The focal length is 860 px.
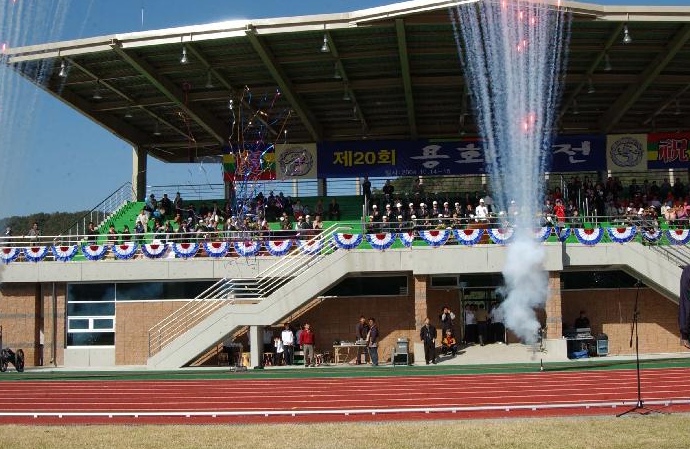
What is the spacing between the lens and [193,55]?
1263 inches

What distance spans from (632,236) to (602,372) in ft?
30.6

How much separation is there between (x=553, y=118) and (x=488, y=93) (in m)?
6.75

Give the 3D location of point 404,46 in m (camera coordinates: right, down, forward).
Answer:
(2.13, -6.37, 30.69)

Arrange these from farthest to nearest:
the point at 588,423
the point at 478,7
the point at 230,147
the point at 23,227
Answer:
1. the point at 23,227
2. the point at 230,147
3. the point at 478,7
4. the point at 588,423

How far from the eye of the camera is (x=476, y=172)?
1527 inches

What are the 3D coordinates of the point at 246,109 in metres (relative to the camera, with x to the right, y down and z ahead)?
(-4.31, -5.04, 37.86)

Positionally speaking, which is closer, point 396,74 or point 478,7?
point 478,7

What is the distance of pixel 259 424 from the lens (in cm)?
1272

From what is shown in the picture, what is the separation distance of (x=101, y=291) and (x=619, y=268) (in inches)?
730

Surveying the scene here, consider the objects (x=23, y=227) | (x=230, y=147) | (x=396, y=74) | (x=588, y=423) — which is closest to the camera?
(x=588, y=423)

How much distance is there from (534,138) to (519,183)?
2.38 m

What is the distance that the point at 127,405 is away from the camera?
56.5 ft

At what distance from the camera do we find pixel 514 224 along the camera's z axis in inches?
1130

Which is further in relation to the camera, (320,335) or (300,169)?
(300,169)

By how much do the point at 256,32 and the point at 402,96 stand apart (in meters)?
9.11

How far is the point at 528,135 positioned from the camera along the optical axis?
3127cm

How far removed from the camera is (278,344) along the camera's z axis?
93.7 ft

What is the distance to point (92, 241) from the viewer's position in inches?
1364

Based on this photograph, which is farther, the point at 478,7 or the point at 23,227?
the point at 23,227

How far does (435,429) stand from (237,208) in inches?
1041

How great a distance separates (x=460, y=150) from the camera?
129ft

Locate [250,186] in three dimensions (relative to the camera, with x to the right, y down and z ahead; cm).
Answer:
(-422, -170, 3873)
